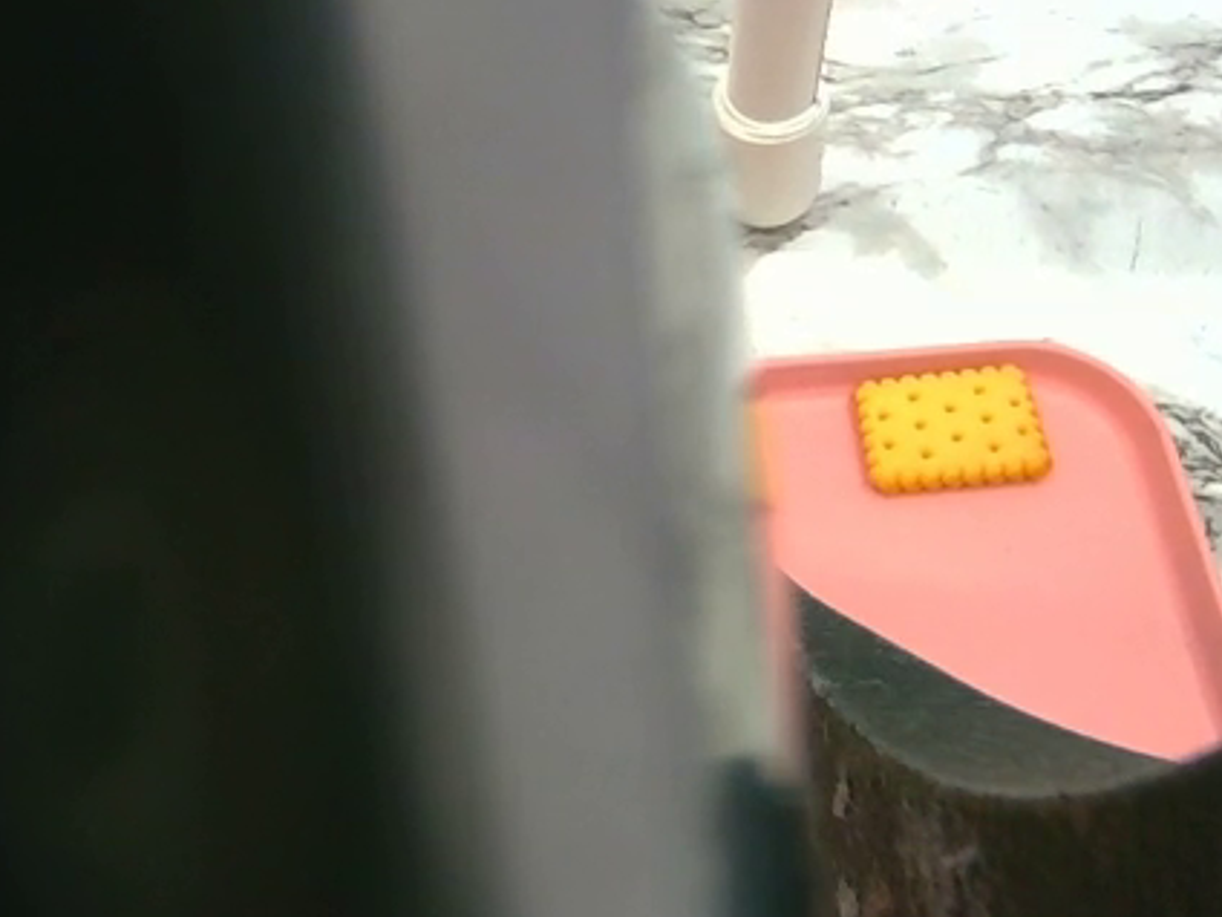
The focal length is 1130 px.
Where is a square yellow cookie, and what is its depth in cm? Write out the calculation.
Position in the image: (958, 428)
Edges: (864, 439), (1039, 421)
Size in the image = √((1039 - 864)² + (439 - 421)²) = 176 px
Real size ≈ 4.6 cm
Depth = focal length · real size / size in the image = 1130 · 4.6 / 176 = 29.5 cm
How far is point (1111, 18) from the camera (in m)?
0.38
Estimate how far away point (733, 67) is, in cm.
31.0
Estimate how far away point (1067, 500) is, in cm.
29.6
